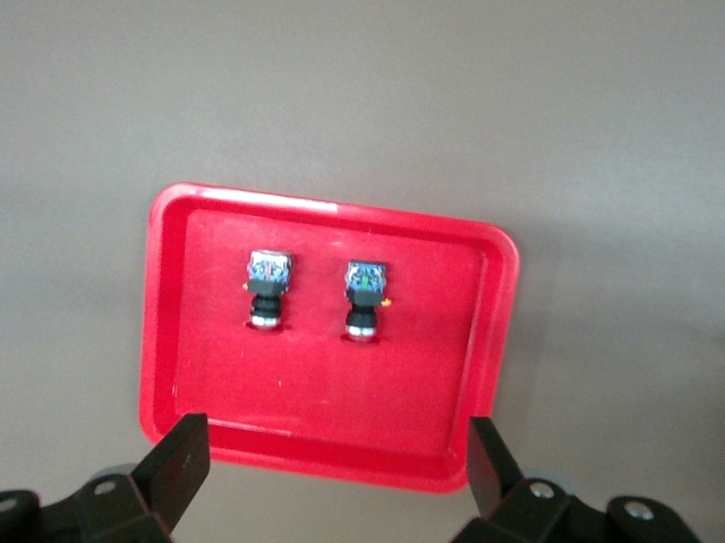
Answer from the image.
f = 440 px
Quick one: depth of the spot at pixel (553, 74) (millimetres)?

That's 387 mm.

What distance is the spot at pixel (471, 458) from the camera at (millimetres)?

The spot at pixel (471, 458) sits about 144 mm away.

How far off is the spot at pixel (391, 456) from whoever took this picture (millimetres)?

Its depth is about 445 mm.

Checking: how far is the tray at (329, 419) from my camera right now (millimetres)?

I'd estimate 448 mm.

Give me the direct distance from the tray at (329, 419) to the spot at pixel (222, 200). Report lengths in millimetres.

About 239 mm, straight-line.

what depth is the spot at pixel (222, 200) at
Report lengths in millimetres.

393 mm, roughly.

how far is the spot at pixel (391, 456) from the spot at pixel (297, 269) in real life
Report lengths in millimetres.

I'd say 212 mm.

